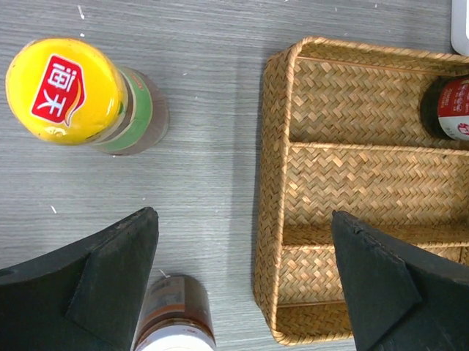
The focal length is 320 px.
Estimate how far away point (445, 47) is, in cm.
33.0
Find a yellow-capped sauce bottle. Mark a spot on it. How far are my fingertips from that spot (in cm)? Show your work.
Where the fingertips would meet: at (243, 215), depth ≈ 14.9 cm
Yellow-capped sauce bottle: at (83, 100), depth ≈ 9.5 cm
Forward = object depth - fingertip depth = 9.5 - 14.9 = -5.4 cm
Right of the fingertips ≈ -4.7 cm
Down from the fingertips ≈ -4.1 cm
Total distance = √(forward² + right² + down²) = √((-5.4)² + (-4.7)² + (-4.1)²) = 8.2 cm
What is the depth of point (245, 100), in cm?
29.4
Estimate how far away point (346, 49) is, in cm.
25.0
